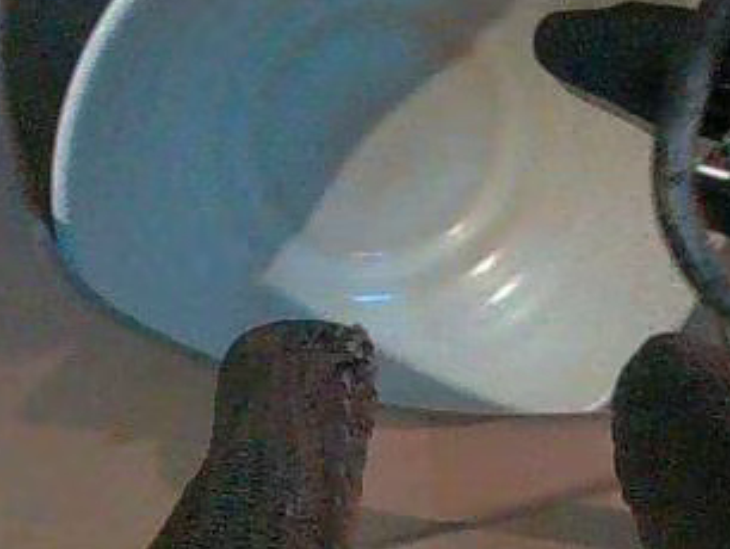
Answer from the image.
Weighing the bowl at 351,158 against point 339,421 for camera distance, the nearer is point 339,421.
Point 339,421 and the bowl at 351,158 are 16.2 centimeters apart.
Of the two, point 137,25 and point 640,383, the one nearest the camera is point 640,383.
Measured from the camera, the farther of point 213,63 and point 177,535 is point 213,63.
The photo places point 502,364 at a depth of 24.0 centimeters.
The depth of point 449,22 is 22.6 centimeters.
Point 502,364 and point 449,22 sit about 8.4 centimeters from each other.
